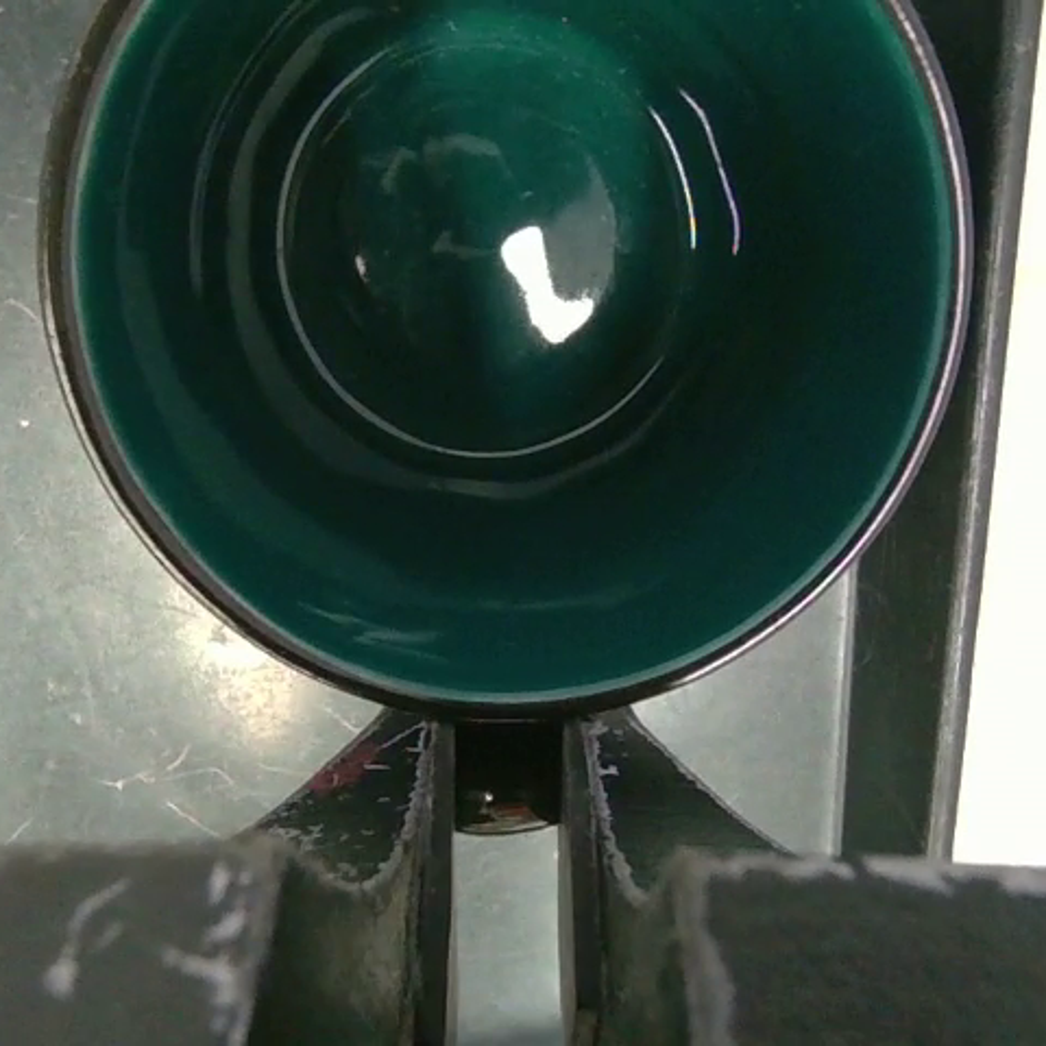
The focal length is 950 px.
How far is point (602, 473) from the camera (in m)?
0.141
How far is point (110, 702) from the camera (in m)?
0.190
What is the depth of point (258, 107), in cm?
12.2
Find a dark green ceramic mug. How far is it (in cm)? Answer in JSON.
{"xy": [508, 260], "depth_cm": 14.6}
